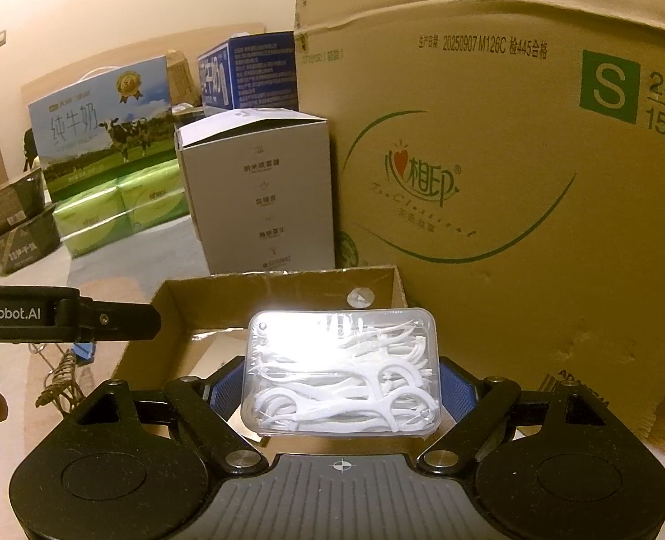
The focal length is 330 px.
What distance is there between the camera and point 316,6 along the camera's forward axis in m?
0.246

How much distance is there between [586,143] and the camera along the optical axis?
113 millimetres

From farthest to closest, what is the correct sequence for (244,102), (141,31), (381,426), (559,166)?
(141,31) > (244,102) > (559,166) > (381,426)

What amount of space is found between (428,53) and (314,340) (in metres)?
0.177

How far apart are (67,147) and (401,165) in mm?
572

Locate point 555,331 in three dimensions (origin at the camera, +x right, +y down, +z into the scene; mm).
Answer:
(128, 34, 162)

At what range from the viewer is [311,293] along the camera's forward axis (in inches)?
11.64

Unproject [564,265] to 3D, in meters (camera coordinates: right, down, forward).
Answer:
(0.121, -0.003, 0.146)

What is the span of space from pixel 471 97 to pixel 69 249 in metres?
0.619

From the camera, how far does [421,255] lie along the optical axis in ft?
0.816

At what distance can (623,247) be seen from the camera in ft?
0.370

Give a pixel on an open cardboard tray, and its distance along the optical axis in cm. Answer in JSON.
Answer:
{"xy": [279, 284], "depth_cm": 28.9}

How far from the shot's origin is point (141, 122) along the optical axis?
48.9 cm

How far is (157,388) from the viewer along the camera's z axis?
9.61 inches

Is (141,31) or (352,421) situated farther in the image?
(141,31)

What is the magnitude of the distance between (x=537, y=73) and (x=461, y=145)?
0.068 meters

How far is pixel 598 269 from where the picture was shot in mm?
128

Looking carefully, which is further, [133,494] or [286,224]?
[286,224]
